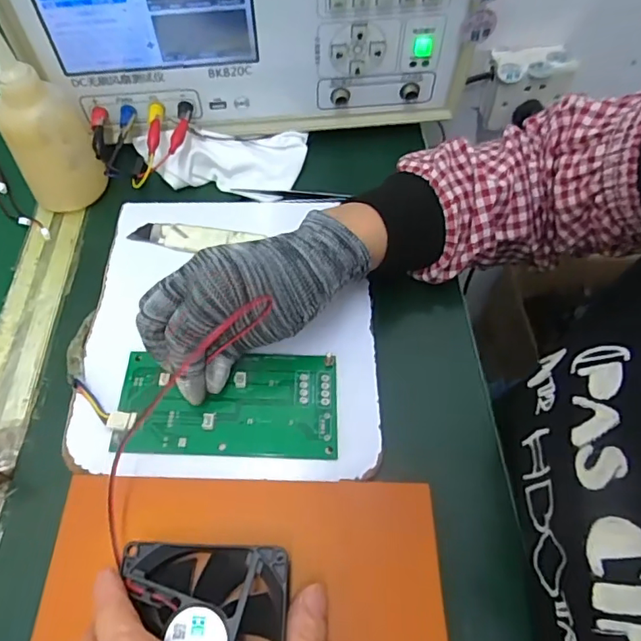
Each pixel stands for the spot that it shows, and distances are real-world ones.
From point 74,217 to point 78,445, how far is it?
204 millimetres

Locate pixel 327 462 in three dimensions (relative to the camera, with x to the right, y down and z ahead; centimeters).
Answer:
(0.3, 8.1, 31.0)

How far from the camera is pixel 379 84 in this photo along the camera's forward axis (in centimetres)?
42.0

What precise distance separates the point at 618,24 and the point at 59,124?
0.611 metres

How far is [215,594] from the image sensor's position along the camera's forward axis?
0.860 feet

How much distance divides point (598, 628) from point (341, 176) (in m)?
0.367

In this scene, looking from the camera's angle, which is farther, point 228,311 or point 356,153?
point 356,153

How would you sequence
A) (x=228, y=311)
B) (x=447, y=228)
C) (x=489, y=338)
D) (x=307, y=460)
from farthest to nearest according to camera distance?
1. (x=489, y=338)
2. (x=447, y=228)
3. (x=307, y=460)
4. (x=228, y=311)

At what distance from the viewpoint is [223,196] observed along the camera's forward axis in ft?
1.388

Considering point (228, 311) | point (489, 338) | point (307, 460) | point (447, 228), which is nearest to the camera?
point (228, 311)

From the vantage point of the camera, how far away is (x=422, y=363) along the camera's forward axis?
0.403 m

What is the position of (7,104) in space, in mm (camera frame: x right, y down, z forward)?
(-223, -154, 338)

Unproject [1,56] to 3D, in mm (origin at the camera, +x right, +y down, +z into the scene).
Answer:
(-217, -179, 320)

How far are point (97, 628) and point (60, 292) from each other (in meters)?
0.241

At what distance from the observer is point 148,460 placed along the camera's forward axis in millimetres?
306

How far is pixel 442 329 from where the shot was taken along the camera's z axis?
0.395 metres

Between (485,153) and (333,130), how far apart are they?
14.0 centimetres

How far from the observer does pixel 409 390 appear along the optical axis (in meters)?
0.403

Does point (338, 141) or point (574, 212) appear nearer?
point (574, 212)

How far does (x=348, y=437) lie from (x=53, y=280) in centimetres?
25.5

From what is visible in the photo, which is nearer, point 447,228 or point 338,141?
point 447,228

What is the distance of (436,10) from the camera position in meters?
0.368

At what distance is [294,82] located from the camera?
0.500m
